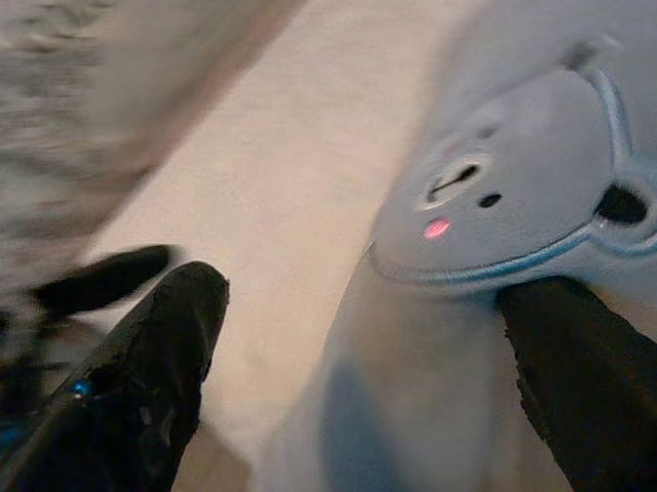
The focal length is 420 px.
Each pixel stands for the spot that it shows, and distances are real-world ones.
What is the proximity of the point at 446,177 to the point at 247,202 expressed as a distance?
0.414 metres

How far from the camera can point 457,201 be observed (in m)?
0.114

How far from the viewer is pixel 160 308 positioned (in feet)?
0.247

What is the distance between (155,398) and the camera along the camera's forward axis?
0.213 feet

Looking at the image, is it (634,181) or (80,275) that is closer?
(634,181)

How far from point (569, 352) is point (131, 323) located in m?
0.077

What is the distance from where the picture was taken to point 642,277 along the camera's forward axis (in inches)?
3.51

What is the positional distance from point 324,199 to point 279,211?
61mm

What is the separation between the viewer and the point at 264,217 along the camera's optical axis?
19.20 inches

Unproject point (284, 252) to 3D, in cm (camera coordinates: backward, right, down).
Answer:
(-43.5, -4.2, 1.1)

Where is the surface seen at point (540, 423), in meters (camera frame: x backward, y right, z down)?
(-0.082, 0.043, 0.036)

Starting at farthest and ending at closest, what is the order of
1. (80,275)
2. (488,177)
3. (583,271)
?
(80,275), (488,177), (583,271)

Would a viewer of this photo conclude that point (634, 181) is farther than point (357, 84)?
No

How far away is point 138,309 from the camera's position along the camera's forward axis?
0.076m

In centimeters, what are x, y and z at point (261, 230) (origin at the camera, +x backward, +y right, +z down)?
(-47.8, -7.3, -1.4)

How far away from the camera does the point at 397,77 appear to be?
508 mm

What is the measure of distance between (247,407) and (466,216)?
0.313m

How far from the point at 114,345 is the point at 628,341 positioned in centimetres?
8.3

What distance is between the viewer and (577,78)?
11.2 centimetres

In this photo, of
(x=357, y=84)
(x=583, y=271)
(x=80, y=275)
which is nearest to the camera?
(x=583, y=271)

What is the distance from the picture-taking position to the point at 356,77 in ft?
1.835
